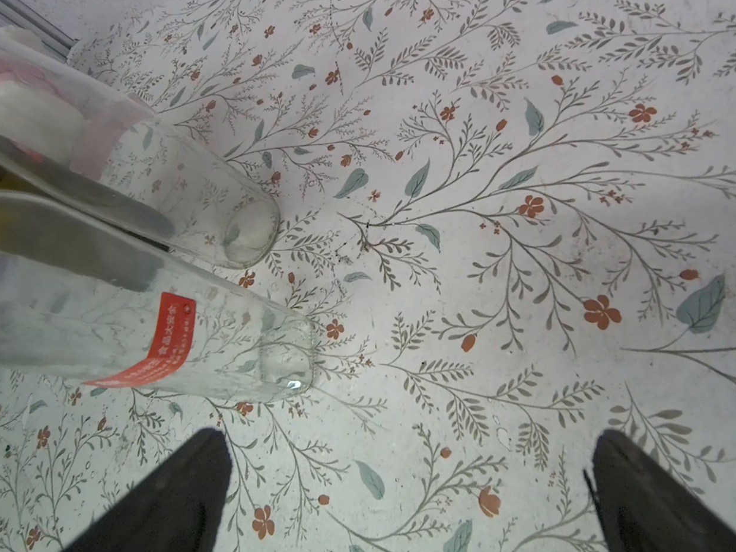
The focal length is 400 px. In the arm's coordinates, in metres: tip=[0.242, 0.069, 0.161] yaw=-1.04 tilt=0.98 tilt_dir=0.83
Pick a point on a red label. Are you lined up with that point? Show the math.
Red label: at (165, 343)
Going straight down, the gripper lands at: (522, 445)
Offset right in the picture ≈ -0.148 m
Offset up in the picture ≈ 0.042 m
Picture right, in the arm's axes = (cos(yaw), sin(yaw)) = (cos(-1.04), sin(-1.04)) = (0.506, -0.862)
Picture up, in the arm's axes = (-sin(yaw), cos(yaw)) = (0.862, 0.506)
Move = offset right · picture right + offset up · picture up = -0.148 · (0.506, -0.862) + 0.042 · (0.862, 0.506) = (-0.039, 0.149) m
Goal = tip + move = (0.242, 0.069) + (-0.039, 0.149) = (0.203, 0.218) m
Distance to move = √((-0.039)² + 0.149²) = 0.154 m
Lined up (within 0.02 m)? 0.154 ≥ 0.02, so no
